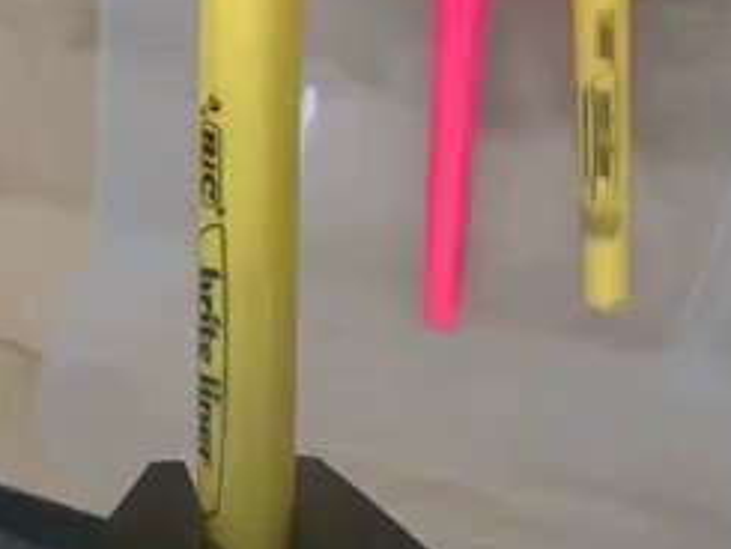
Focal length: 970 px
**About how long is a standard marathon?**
About 42 kilometres

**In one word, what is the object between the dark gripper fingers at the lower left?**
Highlighter

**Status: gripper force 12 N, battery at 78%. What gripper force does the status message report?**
The gripper force is 12 N.

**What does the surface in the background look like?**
Pale grey and beige

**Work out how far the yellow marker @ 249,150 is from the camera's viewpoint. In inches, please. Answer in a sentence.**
The yellow marker @ 249,150 sits about 3 inches away.

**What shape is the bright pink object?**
Long and thin, slightly tapered

